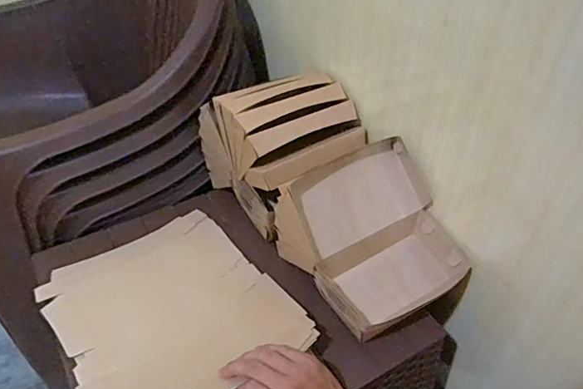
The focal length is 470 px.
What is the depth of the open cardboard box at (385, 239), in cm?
63.2
